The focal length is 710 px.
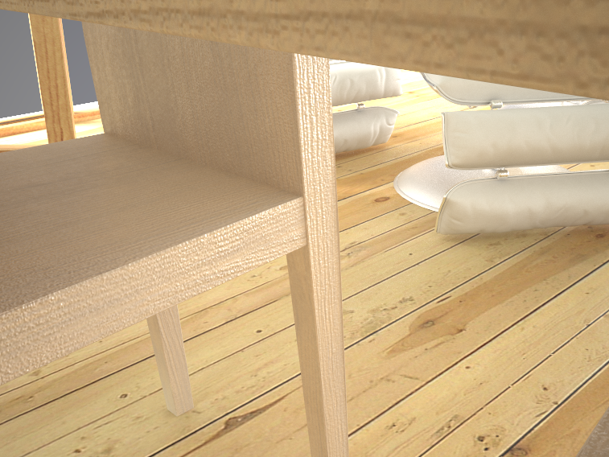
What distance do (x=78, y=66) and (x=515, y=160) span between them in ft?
6.17

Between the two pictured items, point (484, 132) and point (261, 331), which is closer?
point (261, 331)

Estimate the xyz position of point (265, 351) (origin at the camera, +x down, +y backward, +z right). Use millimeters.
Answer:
(211, -1225, -68)

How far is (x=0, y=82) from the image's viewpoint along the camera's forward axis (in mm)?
2058

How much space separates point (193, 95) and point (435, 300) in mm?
819

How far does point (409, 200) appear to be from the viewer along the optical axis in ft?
6.30

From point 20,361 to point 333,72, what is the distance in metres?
1.78

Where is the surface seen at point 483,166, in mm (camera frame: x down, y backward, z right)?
(-137, -1599, 399)

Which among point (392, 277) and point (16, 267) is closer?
point (16, 267)

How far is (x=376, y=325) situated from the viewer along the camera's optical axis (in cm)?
130

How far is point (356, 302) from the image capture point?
1.39 m

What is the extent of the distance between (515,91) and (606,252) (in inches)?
16.2

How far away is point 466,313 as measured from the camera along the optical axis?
1.35 m

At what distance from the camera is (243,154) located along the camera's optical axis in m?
0.69

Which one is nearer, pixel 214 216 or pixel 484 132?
pixel 214 216

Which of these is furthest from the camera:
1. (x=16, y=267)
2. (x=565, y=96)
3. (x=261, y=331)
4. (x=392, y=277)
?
(x=565, y=96)

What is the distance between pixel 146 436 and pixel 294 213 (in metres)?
0.53

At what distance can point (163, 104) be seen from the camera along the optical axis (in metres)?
0.76

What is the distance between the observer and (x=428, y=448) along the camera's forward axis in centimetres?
99

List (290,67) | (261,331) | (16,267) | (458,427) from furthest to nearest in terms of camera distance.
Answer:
(261,331)
(458,427)
(290,67)
(16,267)

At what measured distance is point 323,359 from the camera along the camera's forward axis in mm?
736

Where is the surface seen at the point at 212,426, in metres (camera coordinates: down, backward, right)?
(0.29, -1.04, -0.13)

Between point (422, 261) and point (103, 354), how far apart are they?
0.71 metres
